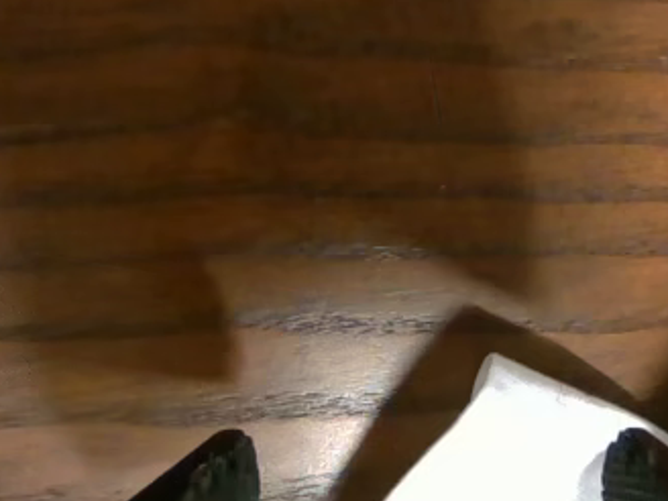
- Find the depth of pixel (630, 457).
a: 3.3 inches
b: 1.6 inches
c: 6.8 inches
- a: 3.3 inches
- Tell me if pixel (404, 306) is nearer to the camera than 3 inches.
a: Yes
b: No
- b: No
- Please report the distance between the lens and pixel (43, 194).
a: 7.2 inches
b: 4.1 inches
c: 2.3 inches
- b: 4.1 inches
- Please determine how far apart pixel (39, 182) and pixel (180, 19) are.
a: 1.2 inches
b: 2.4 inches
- a: 1.2 inches
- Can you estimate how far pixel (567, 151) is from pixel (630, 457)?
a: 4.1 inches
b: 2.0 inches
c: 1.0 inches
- b: 2.0 inches
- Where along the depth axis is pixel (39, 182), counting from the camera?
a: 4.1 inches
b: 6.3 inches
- a: 4.1 inches
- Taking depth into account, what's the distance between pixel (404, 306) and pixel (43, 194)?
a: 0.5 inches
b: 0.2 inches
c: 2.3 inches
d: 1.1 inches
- c: 2.3 inches
